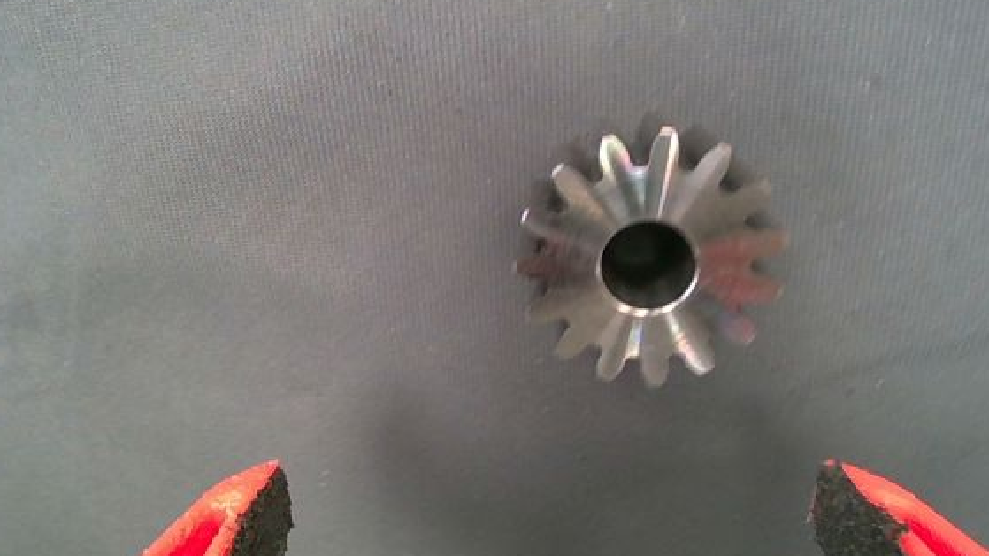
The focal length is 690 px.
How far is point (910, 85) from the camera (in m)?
0.12
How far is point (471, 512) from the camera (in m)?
0.16
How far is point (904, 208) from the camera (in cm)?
12.3
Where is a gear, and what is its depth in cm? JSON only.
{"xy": [648, 252], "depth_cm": 11.7}
